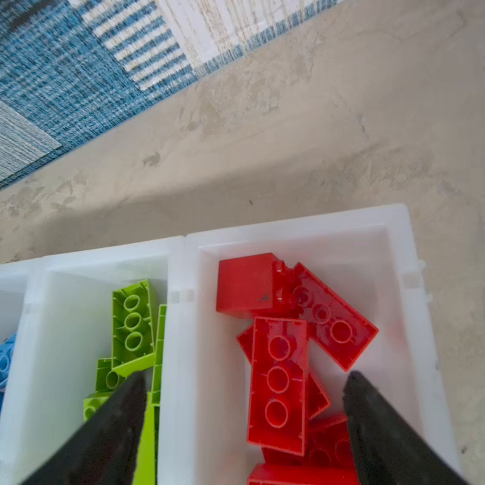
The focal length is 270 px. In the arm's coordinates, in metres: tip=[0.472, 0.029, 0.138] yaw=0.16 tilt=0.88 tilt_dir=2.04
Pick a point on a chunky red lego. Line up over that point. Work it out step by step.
Chunky red lego: at (278, 364)
Where the gripper would land: (284, 377)
Offset right in the picture ≈ -0.002 m
Offset up in the picture ≈ 0.006 m
Picture right, in the arm's axes = (cos(yaw), sin(yaw)) = (cos(0.16), sin(0.16)) = (0.987, 0.159)
Picture up, in the arm's axes = (-sin(yaw), cos(yaw)) = (-0.159, 0.987)
Move = offset right · picture right + offset up · picture up = -0.002 · (0.987, 0.159) + 0.006 · (-0.159, 0.987) = (-0.003, 0.006) m
New position = tip + move = (0.472, 0.029) + (-0.003, 0.006) = (0.469, 0.035) m
Length of the move = √((-0.003)² + 0.006²) = 0.007 m
Lined up before the move (within 0.02 m)? 0.007 < 0.02, so yes
